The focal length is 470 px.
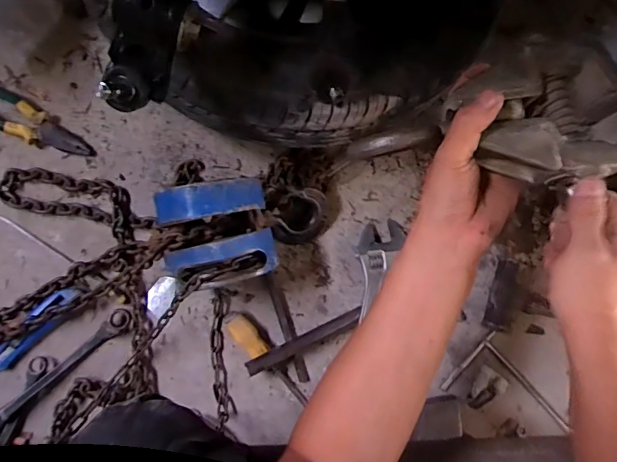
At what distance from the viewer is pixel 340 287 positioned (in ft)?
2.332

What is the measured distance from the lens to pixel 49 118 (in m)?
0.666

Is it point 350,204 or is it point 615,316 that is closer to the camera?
point 615,316

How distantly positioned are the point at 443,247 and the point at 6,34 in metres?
0.679

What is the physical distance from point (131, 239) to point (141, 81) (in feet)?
0.998

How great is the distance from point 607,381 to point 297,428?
0.230 m

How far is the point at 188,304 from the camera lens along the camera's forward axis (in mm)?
672

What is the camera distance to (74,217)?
66.6 centimetres

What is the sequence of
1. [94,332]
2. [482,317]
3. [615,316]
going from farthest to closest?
[482,317]
[94,332]
[615,316]

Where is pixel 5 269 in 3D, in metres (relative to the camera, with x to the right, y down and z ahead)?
(-0.429, 0.054, 0.650)

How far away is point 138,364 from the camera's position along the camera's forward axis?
646mm

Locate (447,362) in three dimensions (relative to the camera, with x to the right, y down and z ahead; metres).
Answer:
(0.209, 0.198, 0.712)

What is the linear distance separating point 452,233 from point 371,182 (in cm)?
36.9

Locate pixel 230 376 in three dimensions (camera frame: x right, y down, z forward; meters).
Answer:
(-0.113, 0.211, 0.677)

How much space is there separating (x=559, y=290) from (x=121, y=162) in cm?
59.3

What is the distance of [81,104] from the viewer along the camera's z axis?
69.6 centimetres

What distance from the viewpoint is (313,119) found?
557mm

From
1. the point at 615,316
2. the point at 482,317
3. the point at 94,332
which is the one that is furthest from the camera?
the point at 482,317

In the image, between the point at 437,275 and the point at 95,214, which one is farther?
the point at 95,214

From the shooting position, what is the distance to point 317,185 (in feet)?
2.248

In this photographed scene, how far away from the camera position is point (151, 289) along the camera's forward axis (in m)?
0.677

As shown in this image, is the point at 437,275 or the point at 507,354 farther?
the point at 507,354

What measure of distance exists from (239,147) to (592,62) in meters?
0.465
